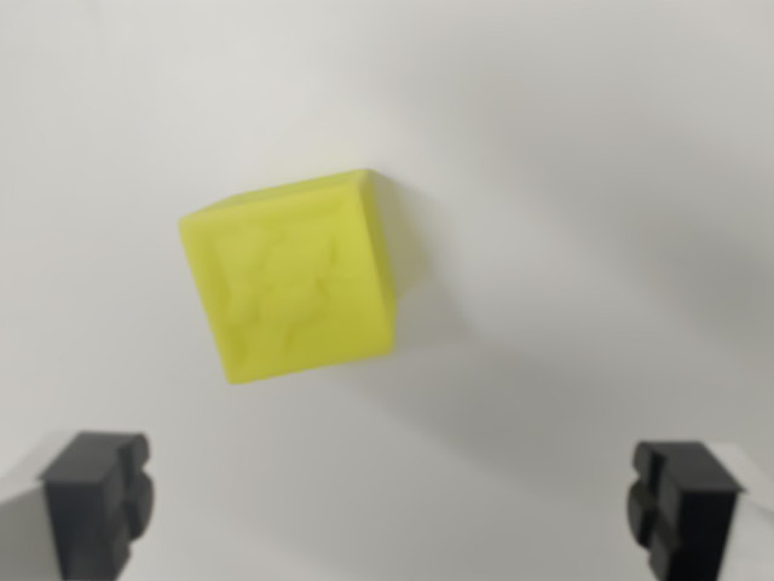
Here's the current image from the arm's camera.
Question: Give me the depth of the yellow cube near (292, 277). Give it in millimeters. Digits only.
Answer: 186

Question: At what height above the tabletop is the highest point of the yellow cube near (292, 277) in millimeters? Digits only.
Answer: 53

